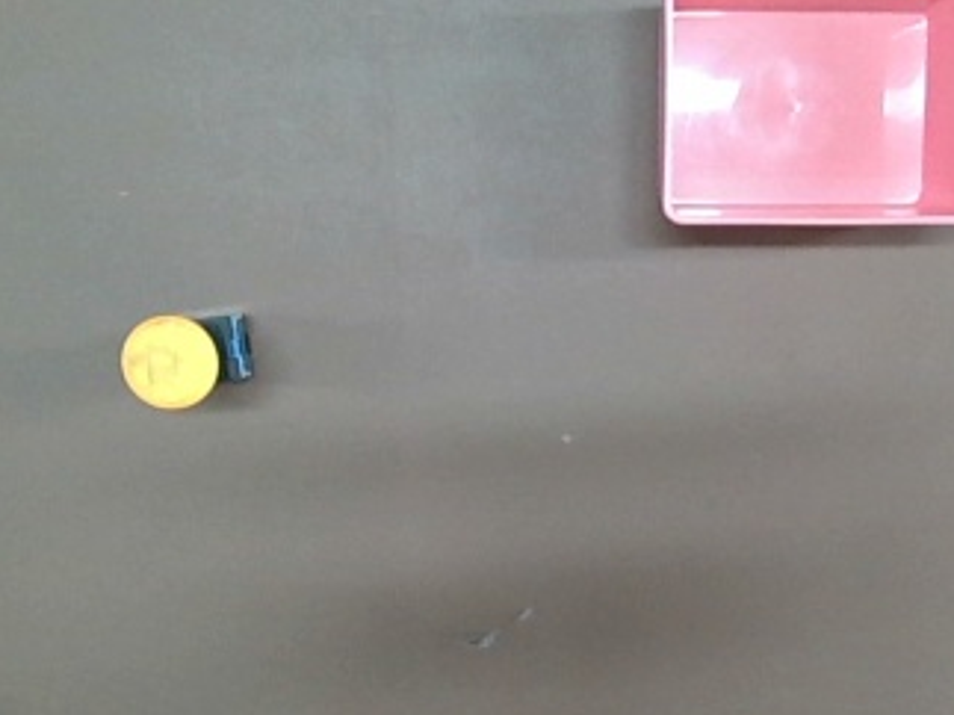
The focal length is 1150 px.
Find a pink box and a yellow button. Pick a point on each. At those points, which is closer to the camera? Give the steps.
Pink box: at (834, 81), depth ≈ 54.4 cm
Yellow button: at (169, 358), depth ≈ 46.9 cm
Depths: 46.9 < 54.4
Answer: yellow button
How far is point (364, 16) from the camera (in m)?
0.53
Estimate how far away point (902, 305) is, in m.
0.56
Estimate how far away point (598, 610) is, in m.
0.58
